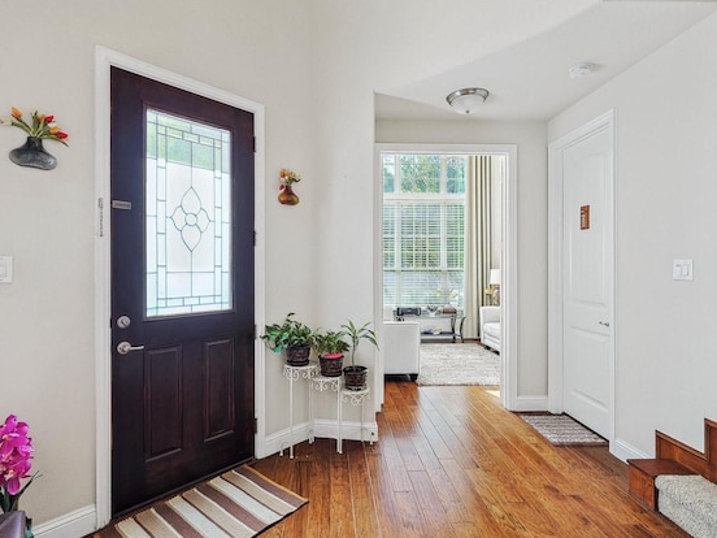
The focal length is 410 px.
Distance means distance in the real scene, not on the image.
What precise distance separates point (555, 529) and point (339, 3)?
3507 millimetres

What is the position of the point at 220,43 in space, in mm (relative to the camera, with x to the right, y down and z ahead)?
(-845, -1369, 2476)

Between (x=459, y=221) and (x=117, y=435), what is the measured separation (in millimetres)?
6511

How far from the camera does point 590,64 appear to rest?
2.65 metres

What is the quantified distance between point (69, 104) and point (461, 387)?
407cm

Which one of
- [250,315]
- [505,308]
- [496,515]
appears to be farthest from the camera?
[505,308]

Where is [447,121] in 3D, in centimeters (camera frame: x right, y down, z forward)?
(77, -128, 365)

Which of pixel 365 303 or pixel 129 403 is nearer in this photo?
pixel 129 403

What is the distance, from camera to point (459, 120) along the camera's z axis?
3.65 m

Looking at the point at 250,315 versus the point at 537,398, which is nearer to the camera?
the point at 250,315

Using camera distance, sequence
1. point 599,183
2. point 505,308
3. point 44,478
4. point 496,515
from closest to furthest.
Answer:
point 44,478
point 496,515
point 599,183
point 505,308

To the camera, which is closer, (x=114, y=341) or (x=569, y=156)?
(x=114, y=341)

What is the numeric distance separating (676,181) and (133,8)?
303 cm

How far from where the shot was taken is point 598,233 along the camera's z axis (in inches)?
124

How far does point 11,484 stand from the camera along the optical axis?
4.79 feet

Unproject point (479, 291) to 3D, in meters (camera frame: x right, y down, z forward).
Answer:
(2.11, 0.40, 7.36)

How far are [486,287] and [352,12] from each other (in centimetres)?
538

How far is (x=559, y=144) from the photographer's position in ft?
11.5

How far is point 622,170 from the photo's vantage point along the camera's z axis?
278 cm

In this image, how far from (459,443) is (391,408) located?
86cm

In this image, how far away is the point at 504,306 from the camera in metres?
3.74

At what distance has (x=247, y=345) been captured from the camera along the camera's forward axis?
8.70 feet

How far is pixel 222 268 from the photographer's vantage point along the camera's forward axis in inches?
98.6
